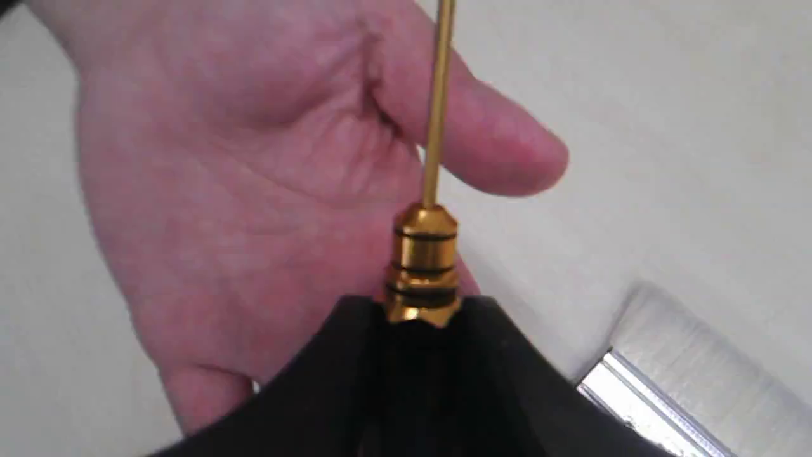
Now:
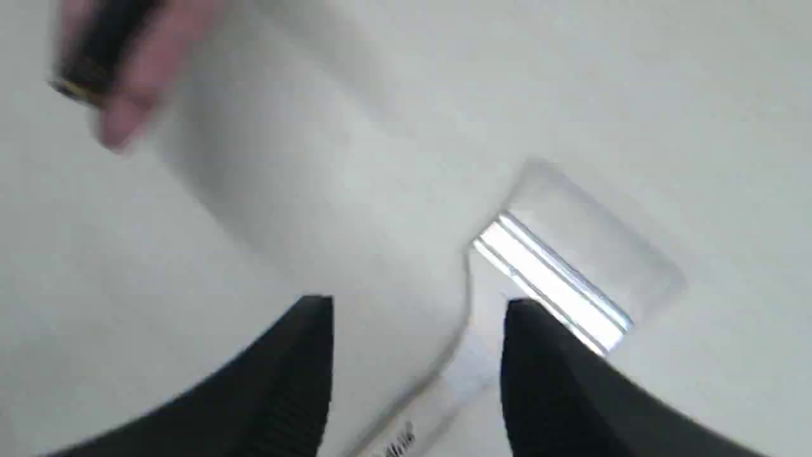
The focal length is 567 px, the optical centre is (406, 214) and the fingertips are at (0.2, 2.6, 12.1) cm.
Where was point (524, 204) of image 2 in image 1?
[634, 341]
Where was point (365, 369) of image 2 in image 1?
out of view
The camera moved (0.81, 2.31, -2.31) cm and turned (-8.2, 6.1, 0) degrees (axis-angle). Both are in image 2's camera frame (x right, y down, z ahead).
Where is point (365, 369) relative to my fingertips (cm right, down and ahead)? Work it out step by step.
Match in image 1: out of view, so can't triangulate
Depth ≈ 31.6 cm
Right of the camera = (x - centre x) · depth / focal length = (365 - 406) · 31.6 / 567 = -2.3 cm
Down from the camera = (y - centre y) · depth / focal length = (369 - 214) · 31.6 / 567 = 8.6 cm
From the fingertips = (right, down, depth) - fingertips = (-2.3, 8.6, 31.6) - (0.2, 2.6, 12.1) = (-2.5, 6.0, 19.5) cm
Between the fingers? no
